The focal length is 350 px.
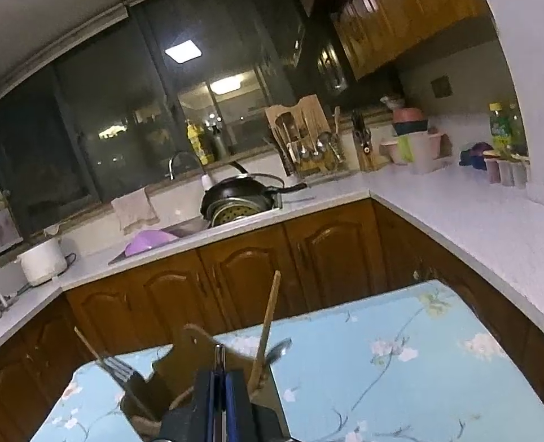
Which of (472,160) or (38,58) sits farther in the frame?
(38,58)

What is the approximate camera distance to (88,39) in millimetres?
1810

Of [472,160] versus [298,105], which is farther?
[298,105]

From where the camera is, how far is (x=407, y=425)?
1.058 feet

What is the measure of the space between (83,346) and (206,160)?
3.750ft

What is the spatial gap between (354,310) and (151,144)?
1.73 meters

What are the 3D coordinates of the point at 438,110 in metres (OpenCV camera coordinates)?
(0.845, -0.582, 1.557)

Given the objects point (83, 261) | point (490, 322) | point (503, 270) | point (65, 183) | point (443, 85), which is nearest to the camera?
point (503, 270)

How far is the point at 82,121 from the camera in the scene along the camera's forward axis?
6.355ft

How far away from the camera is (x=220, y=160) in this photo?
6.045ft

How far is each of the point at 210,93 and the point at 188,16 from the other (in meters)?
0.54

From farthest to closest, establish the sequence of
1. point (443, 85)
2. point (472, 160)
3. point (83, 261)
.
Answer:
point (83, 261), point (443, 85), point (472, 160)

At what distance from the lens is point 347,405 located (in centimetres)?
38.3

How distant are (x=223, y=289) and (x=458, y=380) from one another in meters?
1.13

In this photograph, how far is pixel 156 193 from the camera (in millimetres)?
1866

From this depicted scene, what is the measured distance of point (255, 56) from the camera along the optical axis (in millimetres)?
1867

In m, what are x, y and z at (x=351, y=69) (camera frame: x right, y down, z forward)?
(0.478, -0.887, 1.849)

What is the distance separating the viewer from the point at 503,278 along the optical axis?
453mm

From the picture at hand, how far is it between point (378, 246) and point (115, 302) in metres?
1.16

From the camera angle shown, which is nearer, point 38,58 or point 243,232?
point 243,232

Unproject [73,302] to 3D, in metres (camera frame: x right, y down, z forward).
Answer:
(-0.931, 0.362, 1.414)

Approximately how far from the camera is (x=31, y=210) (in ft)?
6.65

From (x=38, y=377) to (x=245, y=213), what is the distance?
1103 millimetres
